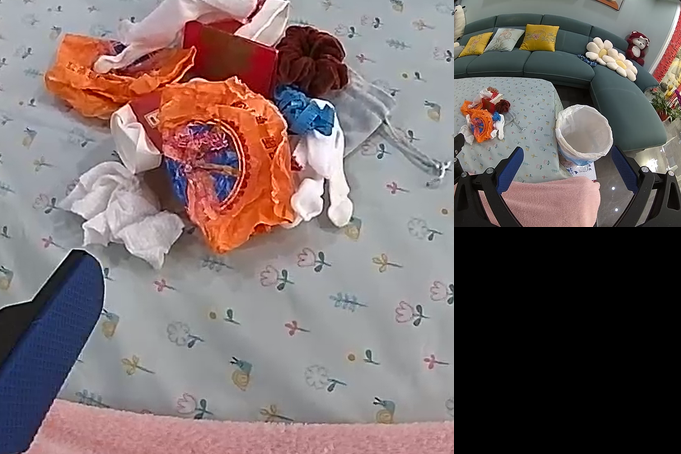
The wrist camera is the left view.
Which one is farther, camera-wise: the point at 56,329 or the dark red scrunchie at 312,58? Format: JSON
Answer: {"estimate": "dark red scrunchie at 312,58"}
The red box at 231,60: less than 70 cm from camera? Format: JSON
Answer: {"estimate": true}
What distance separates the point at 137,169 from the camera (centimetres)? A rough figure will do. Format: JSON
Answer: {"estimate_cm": 37}
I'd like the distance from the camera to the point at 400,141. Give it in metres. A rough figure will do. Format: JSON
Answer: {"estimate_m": 0.40}
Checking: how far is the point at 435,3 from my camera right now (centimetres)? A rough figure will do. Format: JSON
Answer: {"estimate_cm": 47}
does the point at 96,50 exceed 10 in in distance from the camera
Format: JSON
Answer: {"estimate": true}
